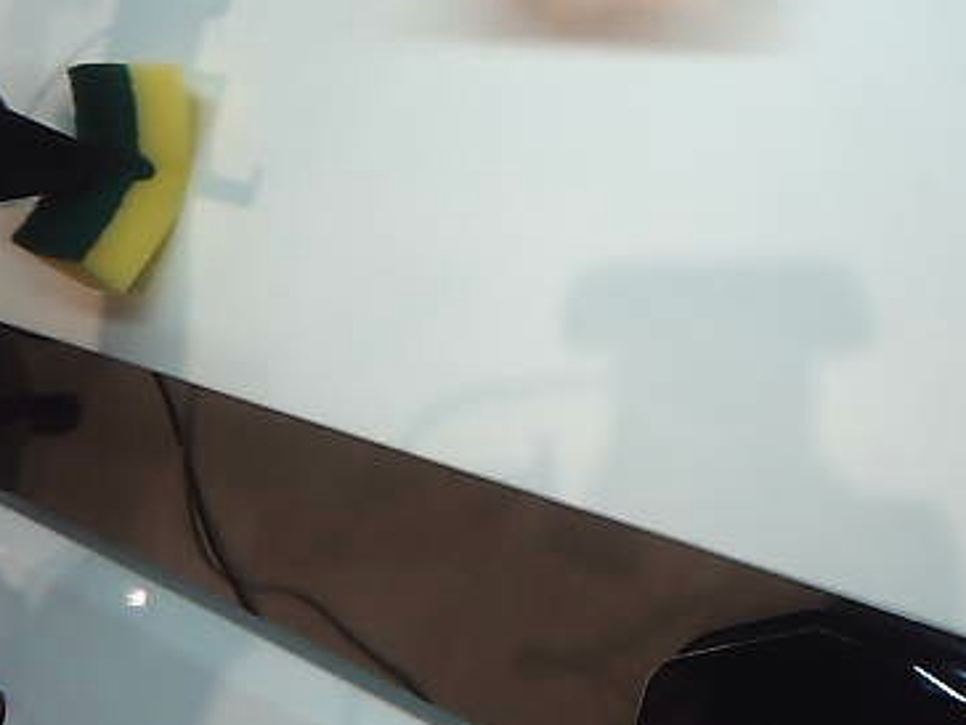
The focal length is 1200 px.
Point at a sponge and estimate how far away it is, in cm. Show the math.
Location: (102, 232)
Endpoints: (78, 278), (150, 64)
Size in the image = √((150 − 78)² + (278 − 64)²) = 226 px
Physical size ≈ 10.1 cm
Depth = focal length × physical size ÷ size in the image = 1200 × 10.1 ÷ 226 = 53.6 cm
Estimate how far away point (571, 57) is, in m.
0.419
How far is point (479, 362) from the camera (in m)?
0.419
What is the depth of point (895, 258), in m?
0.338
